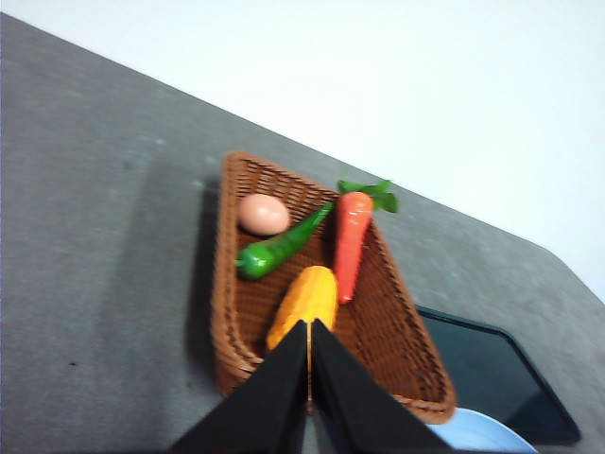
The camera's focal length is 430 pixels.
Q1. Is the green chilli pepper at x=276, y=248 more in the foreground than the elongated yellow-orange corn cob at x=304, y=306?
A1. No

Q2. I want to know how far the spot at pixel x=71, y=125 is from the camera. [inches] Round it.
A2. 19

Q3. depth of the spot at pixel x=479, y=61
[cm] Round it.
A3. 80

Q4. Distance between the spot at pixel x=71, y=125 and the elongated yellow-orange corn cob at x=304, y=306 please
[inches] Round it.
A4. 14

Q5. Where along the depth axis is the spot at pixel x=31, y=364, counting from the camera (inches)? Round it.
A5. 10

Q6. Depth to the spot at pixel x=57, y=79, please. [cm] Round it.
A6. 54

